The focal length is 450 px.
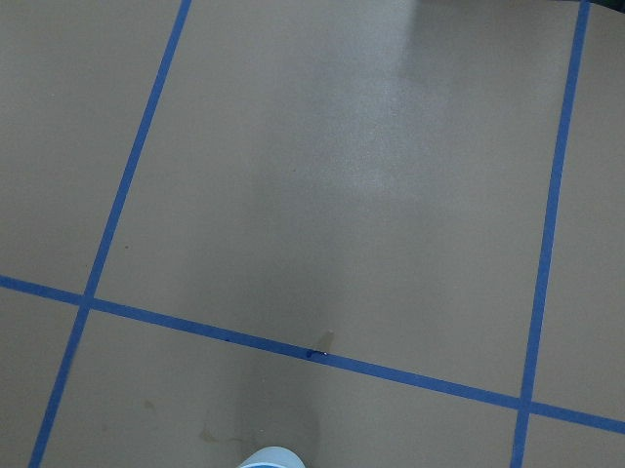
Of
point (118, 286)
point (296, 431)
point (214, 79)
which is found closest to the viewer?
point (296, 431)

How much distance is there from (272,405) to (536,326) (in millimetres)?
243

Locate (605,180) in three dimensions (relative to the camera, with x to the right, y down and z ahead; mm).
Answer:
(277, -49, 424)

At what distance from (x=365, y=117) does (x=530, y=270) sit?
210 mm

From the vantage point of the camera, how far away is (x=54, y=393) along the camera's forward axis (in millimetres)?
398

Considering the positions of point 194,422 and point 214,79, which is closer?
point 194,422

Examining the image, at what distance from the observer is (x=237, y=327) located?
40.5 cm

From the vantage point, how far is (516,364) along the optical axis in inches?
15.55

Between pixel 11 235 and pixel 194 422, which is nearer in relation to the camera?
pixel 194 422

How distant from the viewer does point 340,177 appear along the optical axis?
43.0 cm

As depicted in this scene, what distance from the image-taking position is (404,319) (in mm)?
404

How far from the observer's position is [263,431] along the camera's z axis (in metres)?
0.388

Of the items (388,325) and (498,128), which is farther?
(498,128)

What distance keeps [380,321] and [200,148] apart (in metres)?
0.236

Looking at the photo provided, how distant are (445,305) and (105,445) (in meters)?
0.322

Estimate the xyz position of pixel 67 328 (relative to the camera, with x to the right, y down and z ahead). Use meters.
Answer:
(-0.222, 0.087, 0.408)

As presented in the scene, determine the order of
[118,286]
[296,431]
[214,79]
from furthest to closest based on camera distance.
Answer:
[214,79] → [118,286] → [296,431]

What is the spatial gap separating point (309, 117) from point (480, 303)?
0.781ft

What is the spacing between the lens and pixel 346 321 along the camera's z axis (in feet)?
1.327

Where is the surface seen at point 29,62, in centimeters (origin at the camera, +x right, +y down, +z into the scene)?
(-28.9, -17.4, 45.8)

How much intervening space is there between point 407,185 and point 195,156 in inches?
8.09

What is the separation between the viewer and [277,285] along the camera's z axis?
1.351 feet

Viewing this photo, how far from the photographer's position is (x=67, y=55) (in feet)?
1.507
